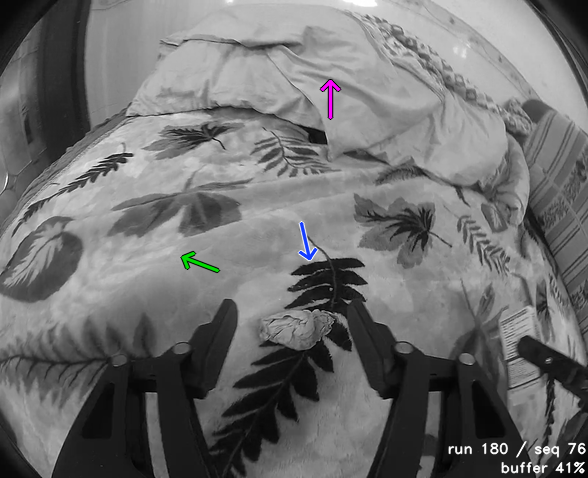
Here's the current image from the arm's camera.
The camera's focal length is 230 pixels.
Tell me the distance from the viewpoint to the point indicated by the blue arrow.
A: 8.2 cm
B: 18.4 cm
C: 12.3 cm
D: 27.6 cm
B: 18.4 cm
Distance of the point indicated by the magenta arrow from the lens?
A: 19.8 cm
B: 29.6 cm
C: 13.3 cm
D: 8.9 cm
B: 29.6 cm
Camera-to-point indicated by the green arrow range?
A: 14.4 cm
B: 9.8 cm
A: 14.4 cm
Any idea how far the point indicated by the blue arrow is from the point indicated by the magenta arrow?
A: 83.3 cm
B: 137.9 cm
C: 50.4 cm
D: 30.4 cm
D: 30.4 cm
